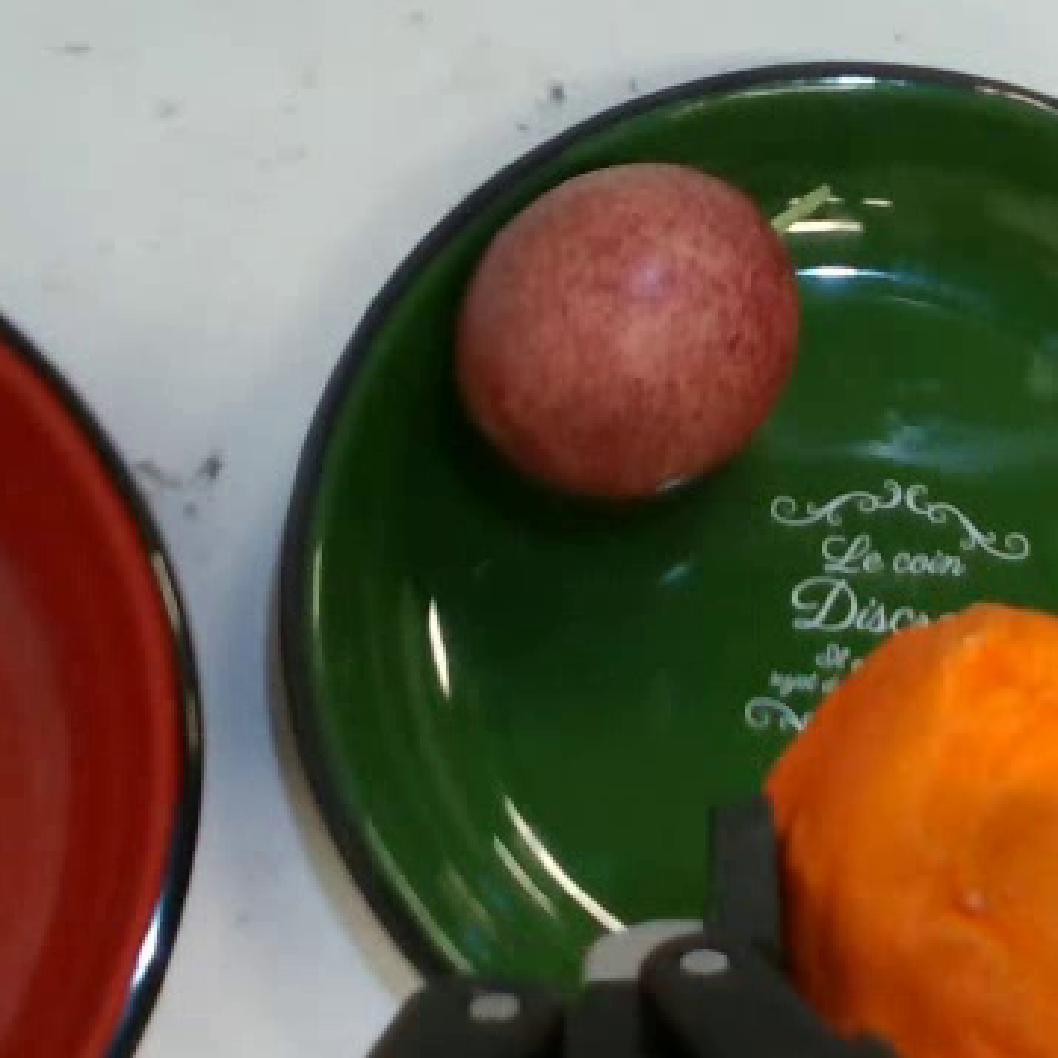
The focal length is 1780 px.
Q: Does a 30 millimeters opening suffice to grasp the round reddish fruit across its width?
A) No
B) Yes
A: A
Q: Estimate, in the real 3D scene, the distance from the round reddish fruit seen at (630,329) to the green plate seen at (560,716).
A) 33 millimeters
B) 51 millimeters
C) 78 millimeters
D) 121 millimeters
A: C
